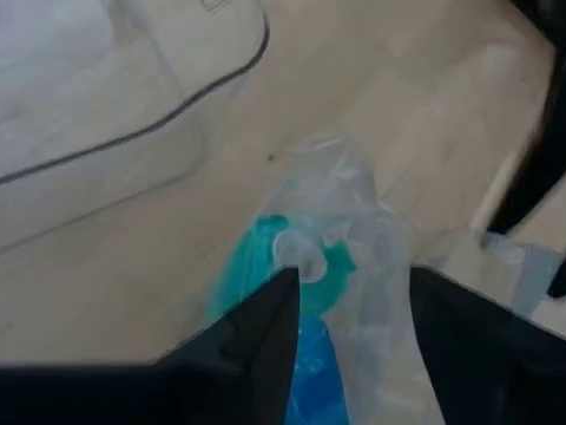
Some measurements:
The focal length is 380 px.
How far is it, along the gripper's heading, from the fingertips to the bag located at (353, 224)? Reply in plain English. The remaining forward travel before the fingers are even with the bag located at (353, 224) is 14.4 centimeters.
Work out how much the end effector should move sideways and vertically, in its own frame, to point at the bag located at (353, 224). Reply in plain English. The in-plane displacement from the gripper axis to the bag located at (353, 224) amounts to 1.2 centimeters to the right and 3.8 centimeters down.
